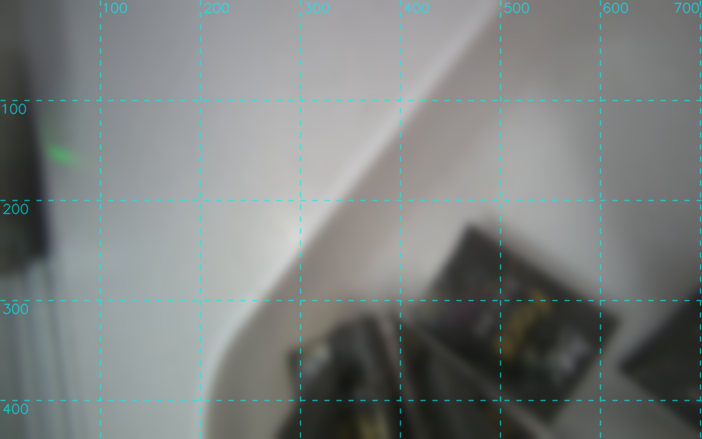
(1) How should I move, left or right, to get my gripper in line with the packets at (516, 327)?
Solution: right
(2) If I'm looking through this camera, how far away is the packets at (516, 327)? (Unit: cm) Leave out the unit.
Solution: 10.3
